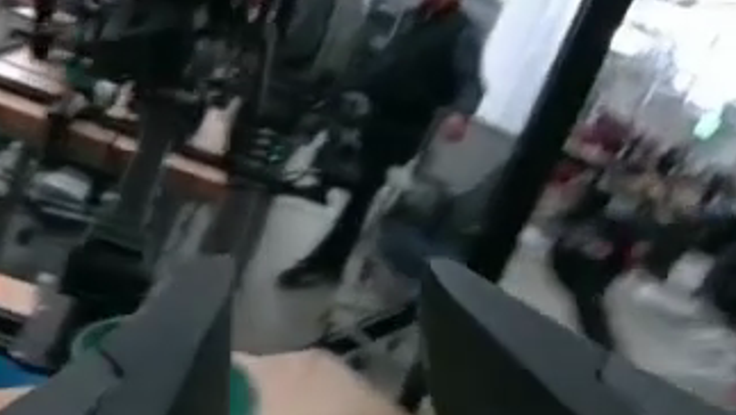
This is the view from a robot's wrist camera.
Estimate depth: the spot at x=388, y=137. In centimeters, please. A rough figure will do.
~330 centimeters.
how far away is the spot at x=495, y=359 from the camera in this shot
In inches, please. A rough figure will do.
~3 inches.
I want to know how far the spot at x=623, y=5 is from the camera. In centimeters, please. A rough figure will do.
~72 centimeters.
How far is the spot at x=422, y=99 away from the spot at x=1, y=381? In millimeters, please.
~2763 millimeters.
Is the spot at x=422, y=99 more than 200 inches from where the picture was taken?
No.
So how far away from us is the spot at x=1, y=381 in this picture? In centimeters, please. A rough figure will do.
~64 centimeters.
